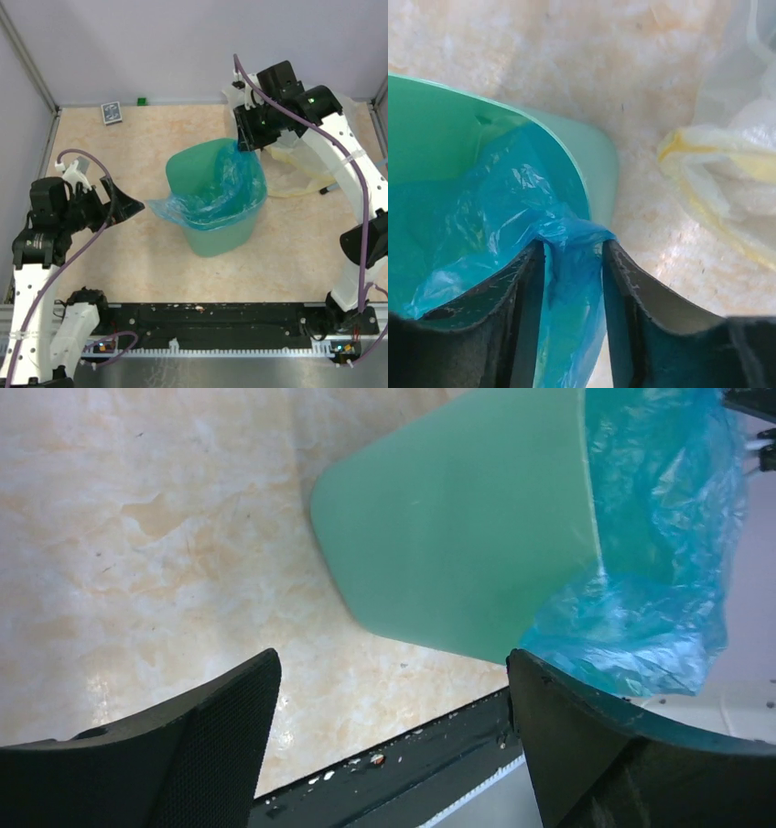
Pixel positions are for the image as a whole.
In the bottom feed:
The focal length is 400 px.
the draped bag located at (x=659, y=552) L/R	right
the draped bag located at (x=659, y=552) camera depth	25.5 cm
